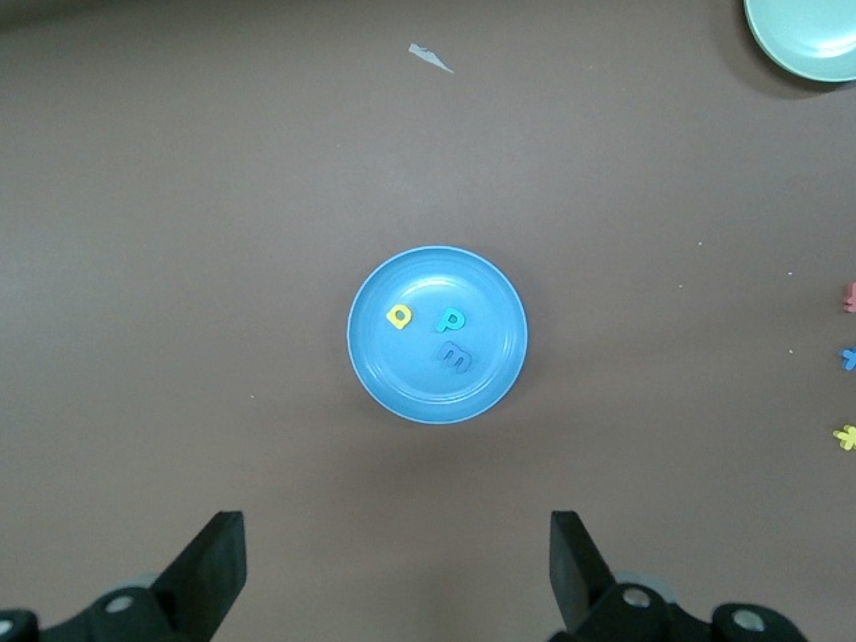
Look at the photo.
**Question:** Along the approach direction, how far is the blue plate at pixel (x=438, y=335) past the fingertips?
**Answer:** I'd say 425 mm.

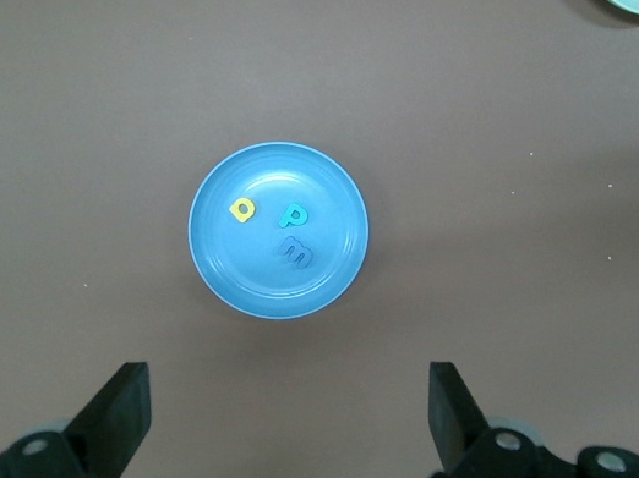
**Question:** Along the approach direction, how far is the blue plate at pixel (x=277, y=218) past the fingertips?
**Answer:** I'd say 378 mm.

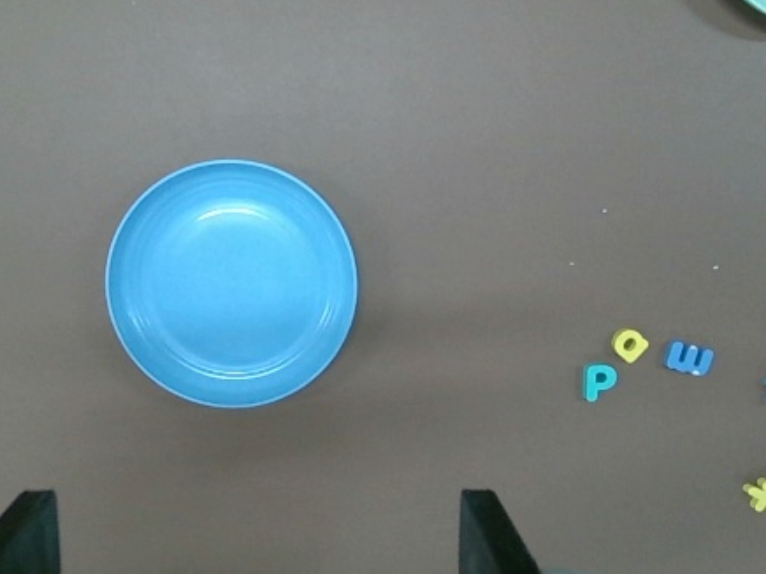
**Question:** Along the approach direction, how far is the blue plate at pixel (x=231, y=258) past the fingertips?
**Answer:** I'd say 390 mm.

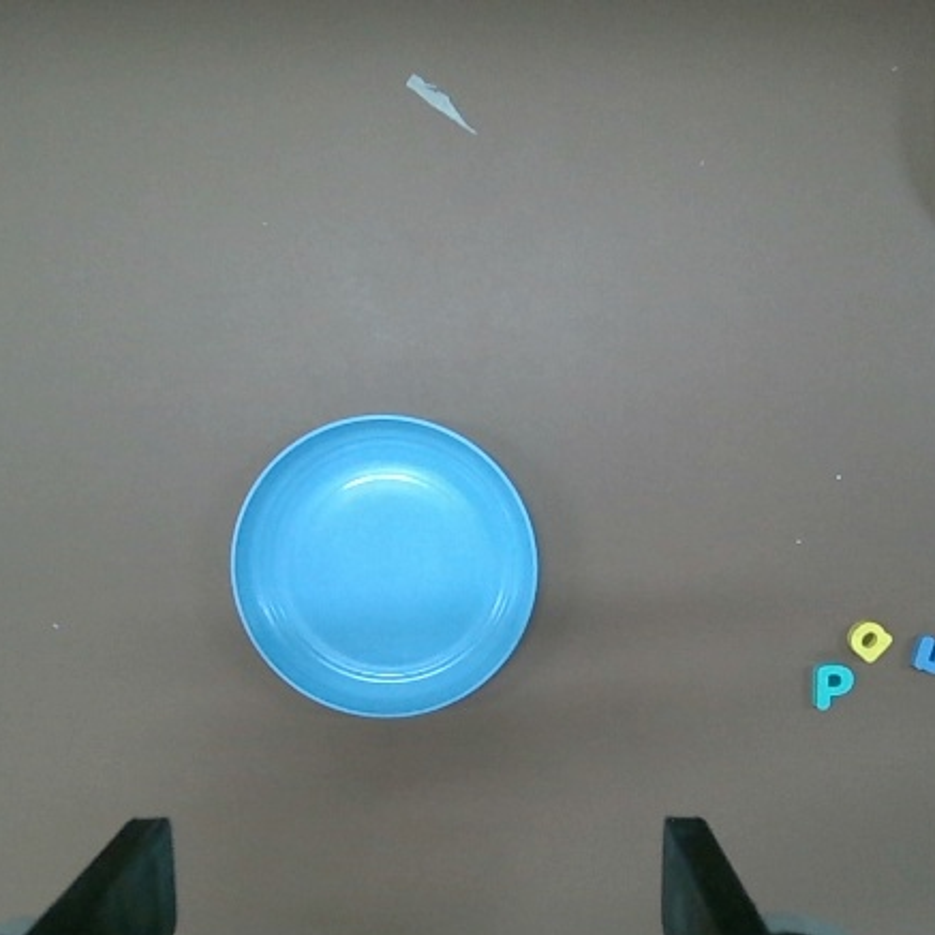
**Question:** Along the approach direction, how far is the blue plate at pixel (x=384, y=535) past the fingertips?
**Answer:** I'd say 390 mm.

